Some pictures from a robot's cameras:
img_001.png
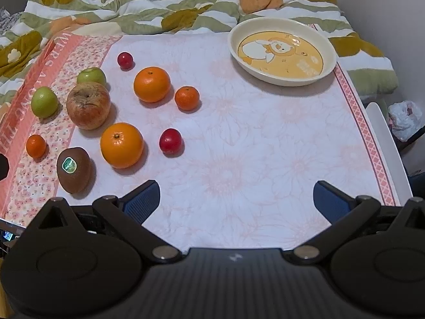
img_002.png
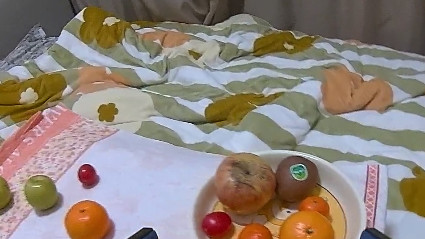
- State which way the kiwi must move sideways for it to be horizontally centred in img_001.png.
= right
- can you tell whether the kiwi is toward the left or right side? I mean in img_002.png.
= right
